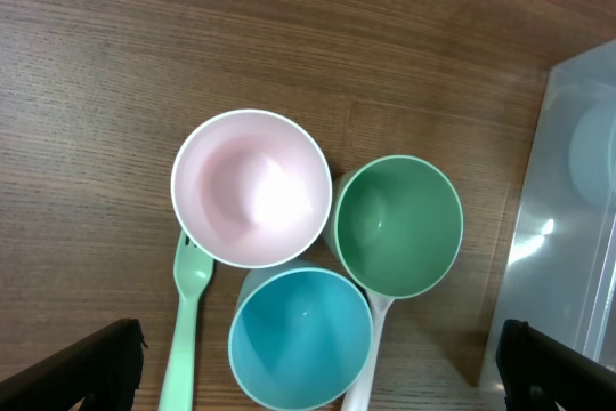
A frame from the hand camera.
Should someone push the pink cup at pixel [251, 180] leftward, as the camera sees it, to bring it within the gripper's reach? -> no
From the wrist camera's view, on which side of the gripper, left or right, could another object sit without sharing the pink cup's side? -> right
